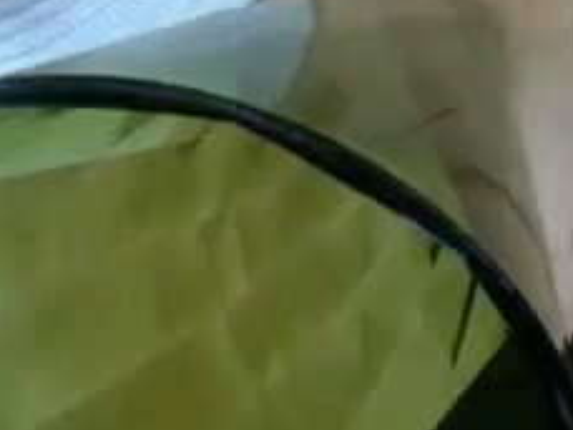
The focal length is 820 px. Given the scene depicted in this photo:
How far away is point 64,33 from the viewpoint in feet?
0.835

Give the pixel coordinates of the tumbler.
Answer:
[152, 300]

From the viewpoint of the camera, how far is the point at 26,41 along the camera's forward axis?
0.260 metres

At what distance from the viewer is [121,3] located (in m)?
0.245

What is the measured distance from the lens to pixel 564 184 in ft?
0.728

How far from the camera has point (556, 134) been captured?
0.712 ft
